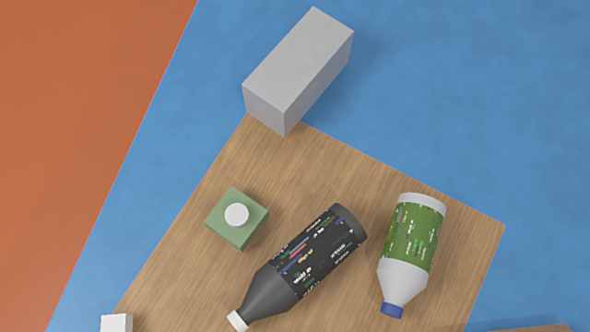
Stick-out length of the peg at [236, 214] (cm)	1.7 cm
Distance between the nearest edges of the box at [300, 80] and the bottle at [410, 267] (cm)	20.1 cm
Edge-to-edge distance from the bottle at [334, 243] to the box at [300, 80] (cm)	14.1 cm
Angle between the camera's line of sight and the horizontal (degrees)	69°
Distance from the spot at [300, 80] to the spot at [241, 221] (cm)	22.5 cm
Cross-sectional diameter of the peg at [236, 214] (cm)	3.3 cm
